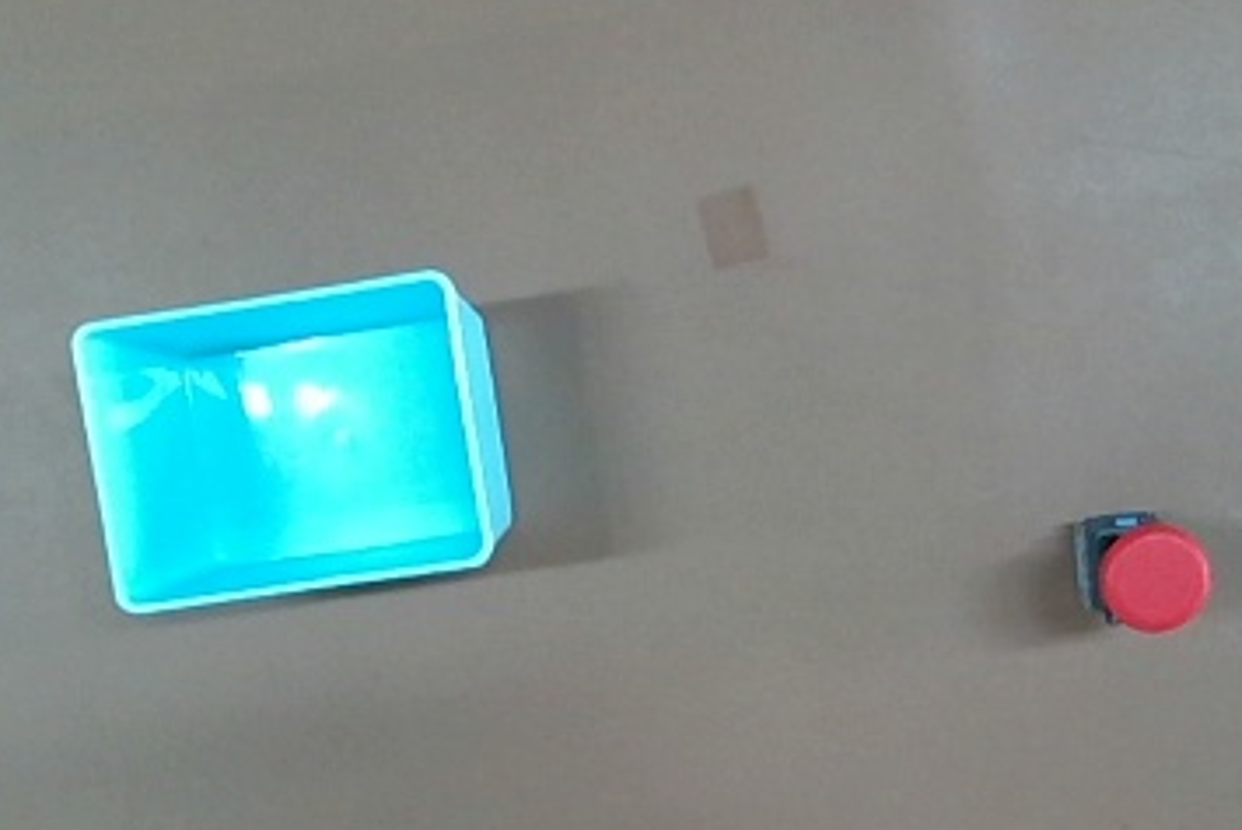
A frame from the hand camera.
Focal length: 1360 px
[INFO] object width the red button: 0.039 meters
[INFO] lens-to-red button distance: 0.479 meters
